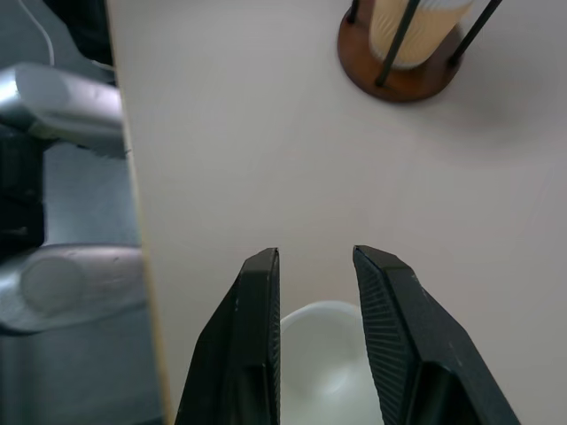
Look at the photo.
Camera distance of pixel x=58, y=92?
403 mm.
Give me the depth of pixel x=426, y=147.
278 mm.
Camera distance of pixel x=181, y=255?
257 mm.
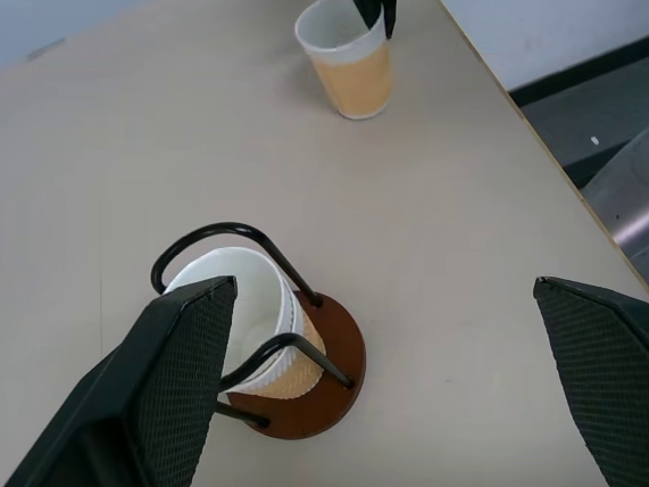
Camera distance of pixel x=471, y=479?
260 mm.
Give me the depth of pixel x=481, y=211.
335 mm.
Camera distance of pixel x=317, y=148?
402 mm.
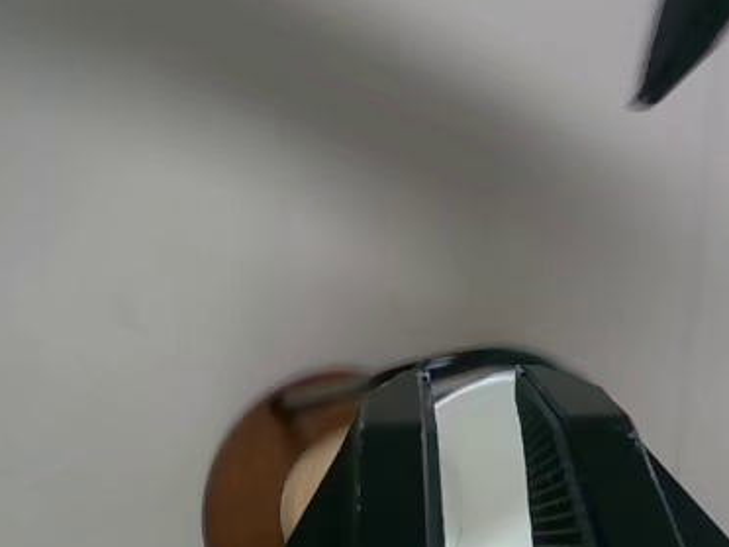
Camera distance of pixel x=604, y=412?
77 mm.
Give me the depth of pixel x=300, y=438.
302 mm.
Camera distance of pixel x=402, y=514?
65 mm.
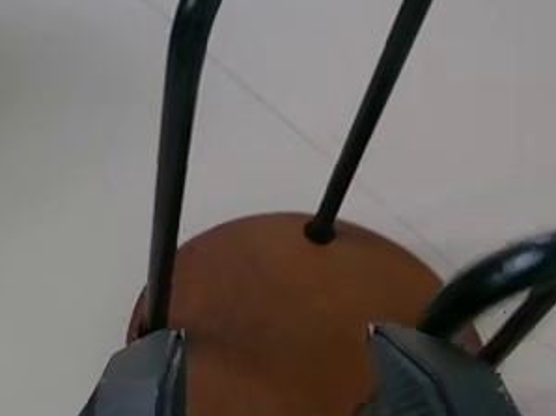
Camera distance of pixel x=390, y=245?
236 mm.
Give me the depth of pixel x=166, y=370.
80 mm.
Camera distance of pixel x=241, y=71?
273 mm.
